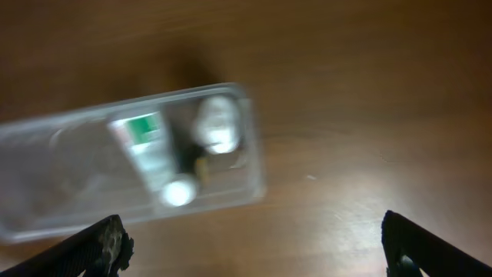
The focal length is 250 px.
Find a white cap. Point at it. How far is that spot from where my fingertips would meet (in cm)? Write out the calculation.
Where the fingertips would meet: pixel (243, 229), depth ≈ 9.5 cm
White cap: pixel (178, 192), depth ≈ 25.9 cm
Ahead = object depth - fingertip depth = 25.9 - 9.5 = 16.4 cm
Right of the fingertips ≈ -6.7 cm
Down from the fingertips ≈ 2.2 cm
Total distance = √(ahead² + right² + down²) = √(16.4² + (-6.7)² + 2.2²) = 17.9 cm
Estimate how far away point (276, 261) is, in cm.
40.0
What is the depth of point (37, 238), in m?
0.401
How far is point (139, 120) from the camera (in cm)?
29.1
